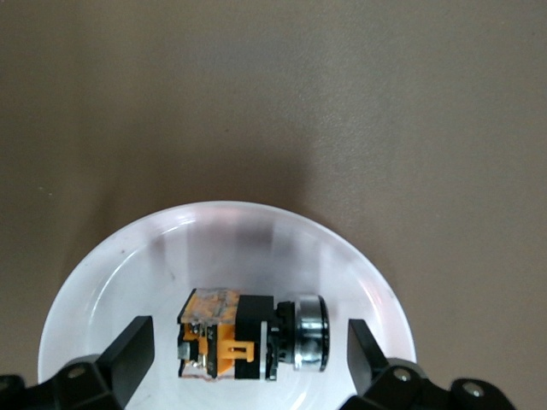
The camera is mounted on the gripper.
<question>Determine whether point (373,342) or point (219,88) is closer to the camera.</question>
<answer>Going with point (373,342).</answer>
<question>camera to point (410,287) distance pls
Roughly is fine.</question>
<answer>It's roughly 0.18 m from the lens.</answer>
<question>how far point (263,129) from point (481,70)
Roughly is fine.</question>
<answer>0.11 m or so.</answer>
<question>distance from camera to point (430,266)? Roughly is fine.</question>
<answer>Point (430,266) sits about 0.17 m away.</answer>
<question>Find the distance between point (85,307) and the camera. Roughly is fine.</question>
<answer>Somewhere near 0.16 m.</answer>
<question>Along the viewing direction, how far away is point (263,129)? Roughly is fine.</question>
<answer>Roughly 0.16 m.</answer>
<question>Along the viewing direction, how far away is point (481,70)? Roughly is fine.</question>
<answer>0.16 m, roughly.</answer>
